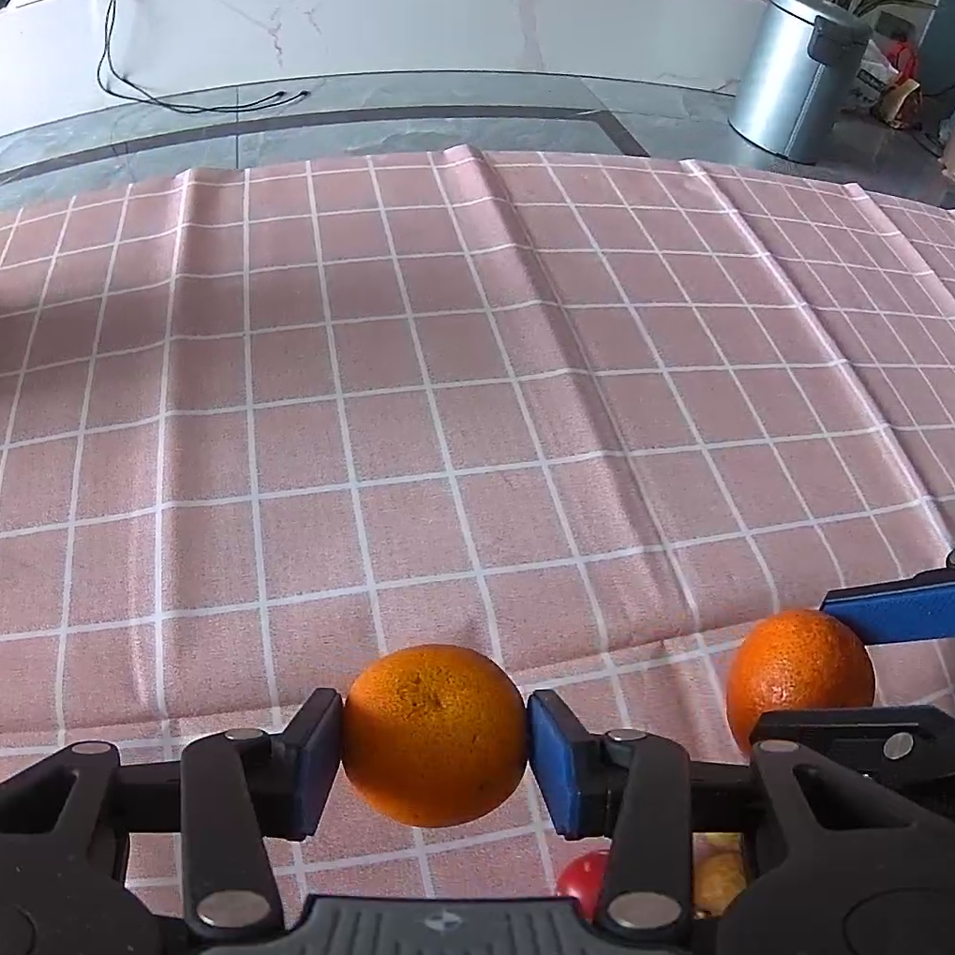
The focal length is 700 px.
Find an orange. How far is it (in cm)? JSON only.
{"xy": [435, 719], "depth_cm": 13.7}
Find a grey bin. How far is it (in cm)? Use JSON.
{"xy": [810, 47], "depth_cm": 105.7}
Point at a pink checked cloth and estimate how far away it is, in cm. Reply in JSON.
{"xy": [242, 436], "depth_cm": 27.8}
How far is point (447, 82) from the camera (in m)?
1.308
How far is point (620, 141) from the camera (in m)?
1.234
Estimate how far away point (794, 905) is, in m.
0.055
